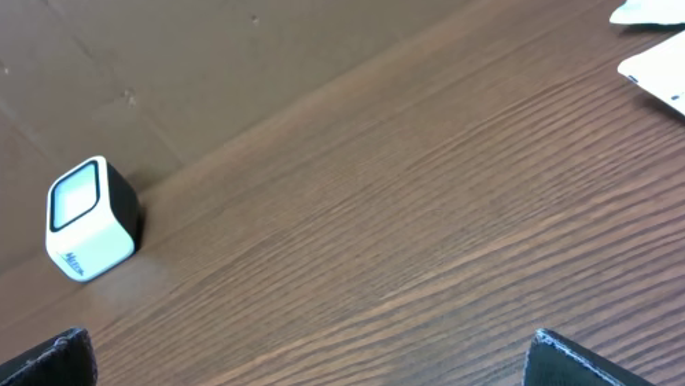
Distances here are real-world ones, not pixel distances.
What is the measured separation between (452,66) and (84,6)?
16.51 inches

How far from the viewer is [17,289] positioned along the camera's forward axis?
567mm

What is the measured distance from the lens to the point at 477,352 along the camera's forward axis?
23.4 centimetres

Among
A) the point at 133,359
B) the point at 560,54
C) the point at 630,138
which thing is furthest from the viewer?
the point at 560,54

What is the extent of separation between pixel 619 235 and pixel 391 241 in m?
0.135

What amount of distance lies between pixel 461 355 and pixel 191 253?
28.8cm

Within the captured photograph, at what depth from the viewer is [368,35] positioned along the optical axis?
0.567 m

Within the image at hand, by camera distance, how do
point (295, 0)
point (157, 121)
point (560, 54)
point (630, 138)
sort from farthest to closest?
point (157, 121) > point (295, 0) > point (560, 54) > point (630, 138)

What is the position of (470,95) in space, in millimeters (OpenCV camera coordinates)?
(114, -88, 411)

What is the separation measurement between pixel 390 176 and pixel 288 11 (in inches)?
11.00

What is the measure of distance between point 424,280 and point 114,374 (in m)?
0.262

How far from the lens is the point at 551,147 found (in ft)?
1.043

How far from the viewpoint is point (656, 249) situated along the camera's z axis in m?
0.233

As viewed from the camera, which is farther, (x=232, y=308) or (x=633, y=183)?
(x=232, y=308)

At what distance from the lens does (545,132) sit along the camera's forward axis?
1.088 ft

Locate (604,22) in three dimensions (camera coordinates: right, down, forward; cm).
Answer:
(22.6, -14.8, 40.0)

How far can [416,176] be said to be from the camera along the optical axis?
361 mm

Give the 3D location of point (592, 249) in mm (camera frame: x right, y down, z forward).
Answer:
(133, 30, 248)

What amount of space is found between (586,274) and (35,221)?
2.293 feet

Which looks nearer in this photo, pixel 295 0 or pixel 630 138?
pixel 630 138

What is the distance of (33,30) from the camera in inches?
19.32

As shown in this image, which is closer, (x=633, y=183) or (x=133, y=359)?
(x=633, y=183)

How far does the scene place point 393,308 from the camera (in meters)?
0.277
